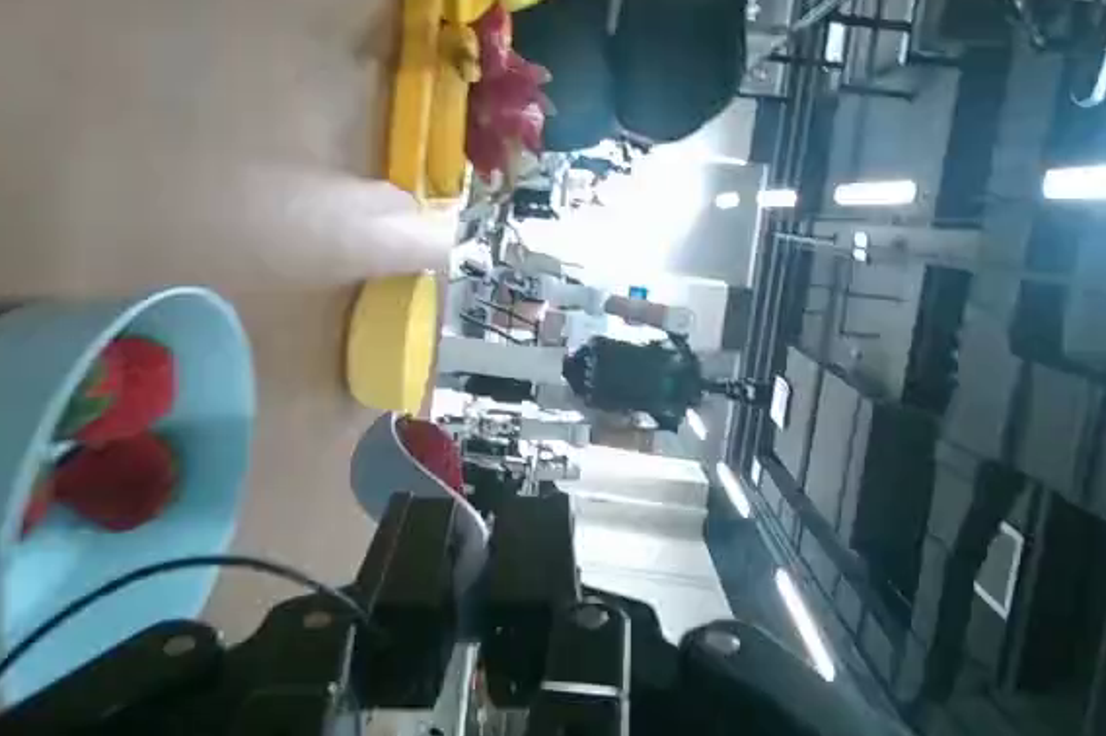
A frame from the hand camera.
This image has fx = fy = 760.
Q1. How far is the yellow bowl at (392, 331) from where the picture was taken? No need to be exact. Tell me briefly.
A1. Around 535 millimetres.

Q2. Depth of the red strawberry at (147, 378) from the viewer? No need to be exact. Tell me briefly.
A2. Roughly 221 millimetres from the viewpoint.

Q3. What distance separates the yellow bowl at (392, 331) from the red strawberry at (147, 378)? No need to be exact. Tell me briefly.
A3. Just about 315 millimetres.

